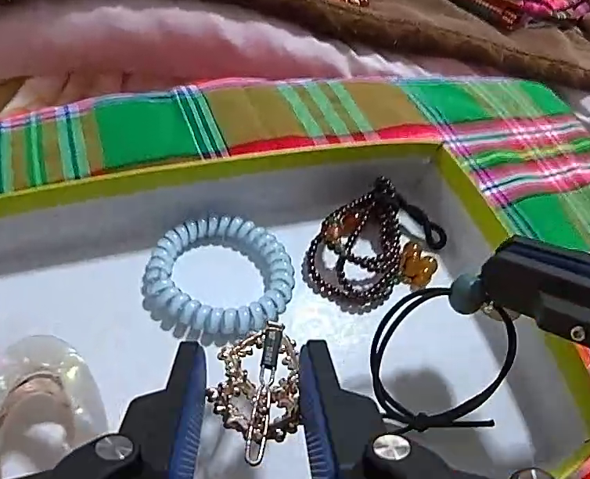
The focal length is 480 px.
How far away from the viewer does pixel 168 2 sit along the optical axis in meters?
0.324

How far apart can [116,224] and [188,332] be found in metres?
0.050

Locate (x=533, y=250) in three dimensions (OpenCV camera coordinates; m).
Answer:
(0.077, 0.004, 0.142)

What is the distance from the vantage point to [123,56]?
1.077ft

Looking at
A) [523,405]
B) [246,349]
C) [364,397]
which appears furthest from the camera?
[523,405]

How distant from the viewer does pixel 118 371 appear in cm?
15.2

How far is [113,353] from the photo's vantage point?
0.155 metres

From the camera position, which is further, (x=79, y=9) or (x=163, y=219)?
(x=79, y=9)

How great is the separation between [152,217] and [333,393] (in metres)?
0.111

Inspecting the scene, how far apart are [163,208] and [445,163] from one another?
4.95 inches

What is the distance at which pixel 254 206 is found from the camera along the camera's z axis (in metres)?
0.195

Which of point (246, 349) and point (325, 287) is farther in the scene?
point (325, 287)

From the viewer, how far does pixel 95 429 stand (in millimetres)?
105

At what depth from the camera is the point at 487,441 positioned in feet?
0.539

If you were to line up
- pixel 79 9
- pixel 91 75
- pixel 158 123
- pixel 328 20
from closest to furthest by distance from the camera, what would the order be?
pixel 158 123
pixel 79 9
pixel 91 75
pixel 328 20

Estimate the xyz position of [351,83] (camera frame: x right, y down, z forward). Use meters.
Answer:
(0.035, -0.093, 0.276)

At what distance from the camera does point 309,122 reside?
247 millimetres

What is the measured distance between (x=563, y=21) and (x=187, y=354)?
799 mm

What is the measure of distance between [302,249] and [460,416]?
0.304 feet

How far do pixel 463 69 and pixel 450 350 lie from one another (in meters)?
0.327

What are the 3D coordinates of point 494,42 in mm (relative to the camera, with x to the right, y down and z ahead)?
(214, -204, 446)

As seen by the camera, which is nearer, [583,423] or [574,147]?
[583,423]

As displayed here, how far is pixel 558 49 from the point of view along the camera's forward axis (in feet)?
1.630
